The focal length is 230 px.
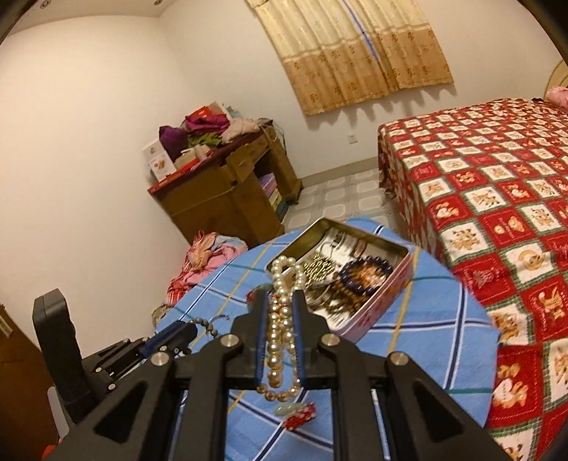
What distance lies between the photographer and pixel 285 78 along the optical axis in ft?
5.760

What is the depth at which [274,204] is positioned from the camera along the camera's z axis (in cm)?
183.7

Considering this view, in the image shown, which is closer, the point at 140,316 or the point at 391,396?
the point at 391,396

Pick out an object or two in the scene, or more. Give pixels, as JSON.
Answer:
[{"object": "pearl necklace", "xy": [282, 327]}]

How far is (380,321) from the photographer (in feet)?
0.834

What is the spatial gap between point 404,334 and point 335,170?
216.0 cm

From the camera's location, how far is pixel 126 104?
1.160 m

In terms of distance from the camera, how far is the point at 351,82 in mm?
1602

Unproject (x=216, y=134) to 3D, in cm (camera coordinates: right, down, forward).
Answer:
(-48.6, -69.9, 148.8)

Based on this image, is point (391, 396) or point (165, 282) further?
point (165, 282)

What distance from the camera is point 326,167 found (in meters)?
2.234

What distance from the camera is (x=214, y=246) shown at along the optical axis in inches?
52.52

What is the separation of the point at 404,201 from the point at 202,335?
0.857m

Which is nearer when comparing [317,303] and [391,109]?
[317,303]

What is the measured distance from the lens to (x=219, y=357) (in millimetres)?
65

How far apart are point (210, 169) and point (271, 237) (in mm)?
615

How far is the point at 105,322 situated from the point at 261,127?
1.774 m

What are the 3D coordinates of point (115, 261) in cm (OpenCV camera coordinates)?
(-93.9, 16.6, 100.6)
